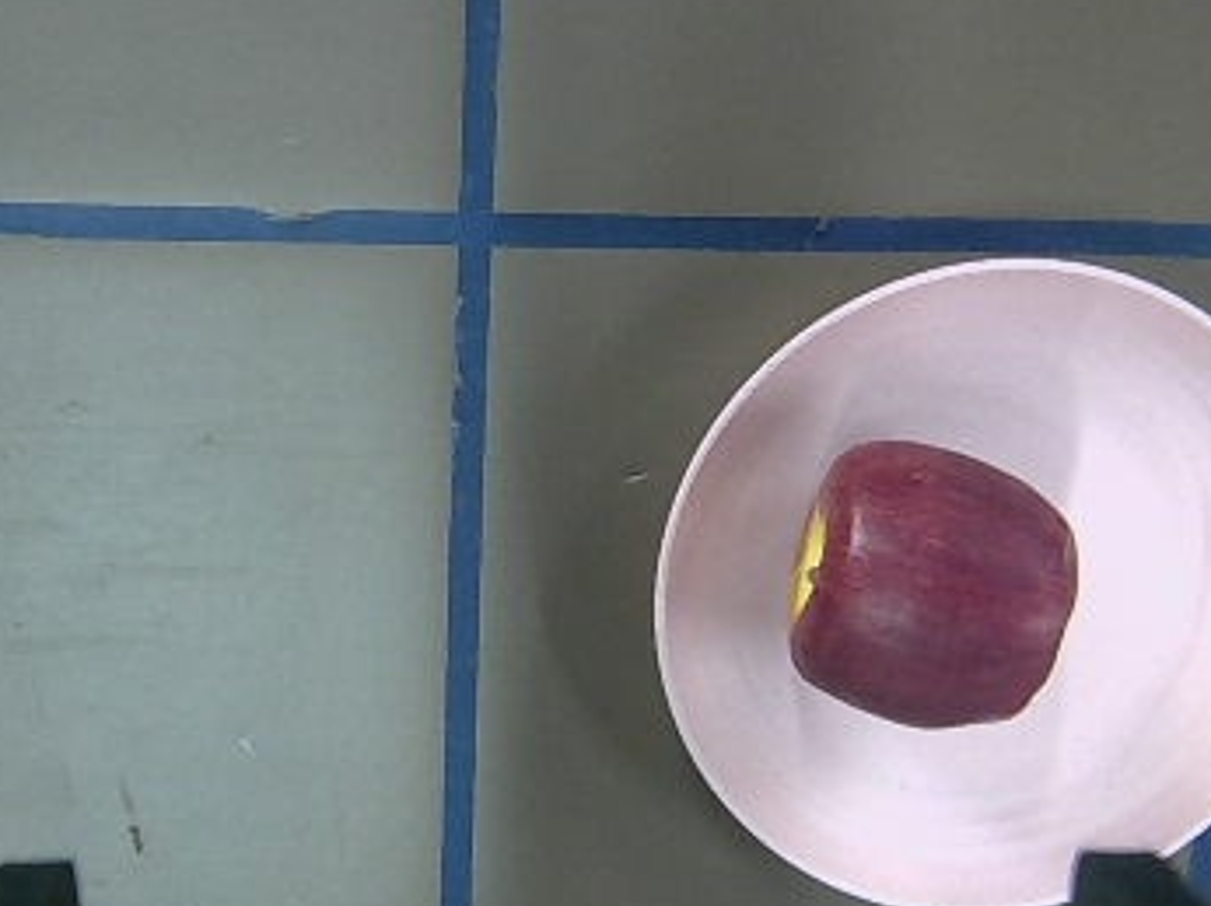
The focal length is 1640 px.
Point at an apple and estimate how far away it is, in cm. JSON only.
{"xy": [932, 596], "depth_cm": 42.3}
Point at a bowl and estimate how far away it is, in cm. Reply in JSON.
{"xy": [1079, 379], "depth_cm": 48.1}
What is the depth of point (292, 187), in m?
0.476
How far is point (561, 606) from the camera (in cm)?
50.5
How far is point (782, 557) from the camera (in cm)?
49.6
